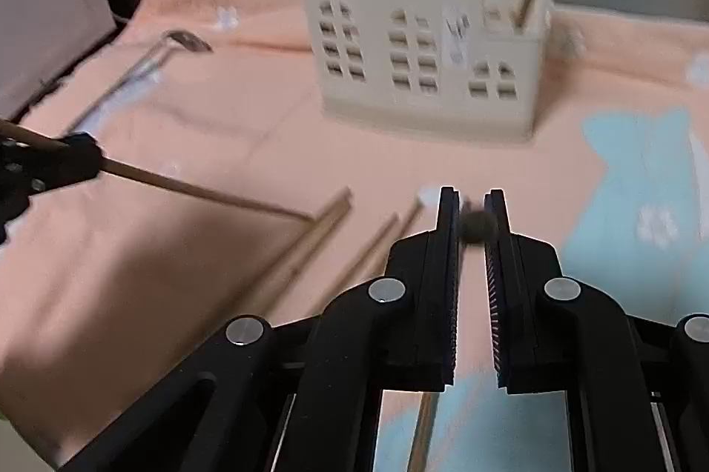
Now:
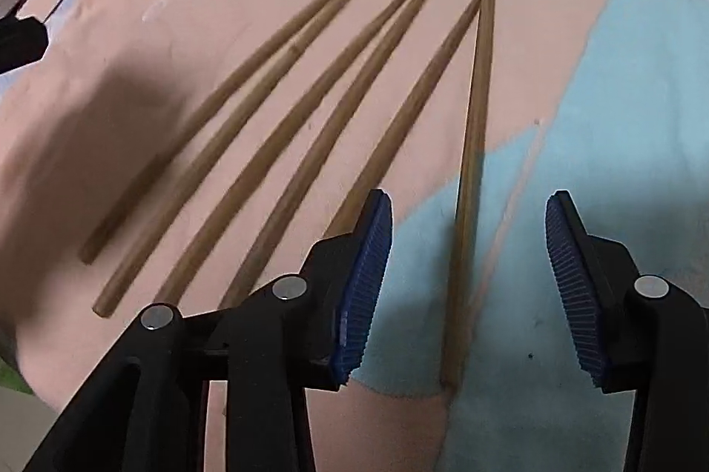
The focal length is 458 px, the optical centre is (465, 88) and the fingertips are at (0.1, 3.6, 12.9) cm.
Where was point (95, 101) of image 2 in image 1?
[119, 265]
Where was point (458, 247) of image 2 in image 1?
[414, 458]
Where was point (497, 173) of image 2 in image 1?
[445, 408]
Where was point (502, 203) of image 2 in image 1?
[446, 431]
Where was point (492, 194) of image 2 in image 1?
[440, 423]
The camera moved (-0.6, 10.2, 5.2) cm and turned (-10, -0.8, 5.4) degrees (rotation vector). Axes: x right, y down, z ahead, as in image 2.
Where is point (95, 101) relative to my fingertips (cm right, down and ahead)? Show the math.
Same point in image 1: (119, 265)
Lens distortion: too large to triangulate
Depth ≈ 22.4 cm
Right of the camera ≈ -23.9 cm
Down from the camera ≈ 0.8 cm
From the fingertips = (right, down, depth) - fingertips = (-23.9, 0.8, 22.4) - (0.1, 3.6, 12.9) = (-24.0, -2.8, 9.5) cm
Is that point where the fingertips would close? no
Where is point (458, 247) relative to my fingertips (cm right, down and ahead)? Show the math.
Same point in image 1: (414, 458)
Lens distortion: too large to triangulate
Depth ≈ 15.9 cm
Right of the camera ≈ -0.2 cm
Down from the camera ≈ 5.8 cm
From the fingertips = (right, down, depth) - fingertips = (-0.2, 5.8, 15.9) - (0.1, 3.6, 12.9) = (-0.3, 2.2, 3.0) cm
Is that point where the fingertips would close? no
